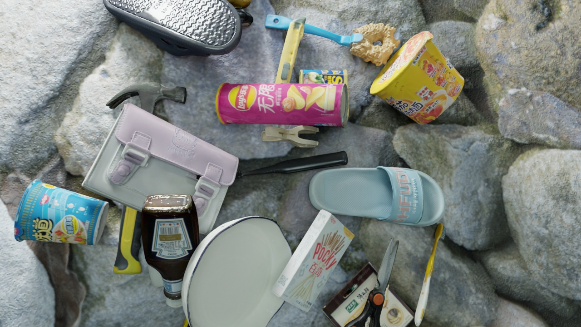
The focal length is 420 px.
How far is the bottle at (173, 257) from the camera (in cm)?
62.1
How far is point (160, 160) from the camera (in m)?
0.601
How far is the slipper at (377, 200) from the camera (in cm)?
72.5
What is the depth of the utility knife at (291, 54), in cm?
75.7
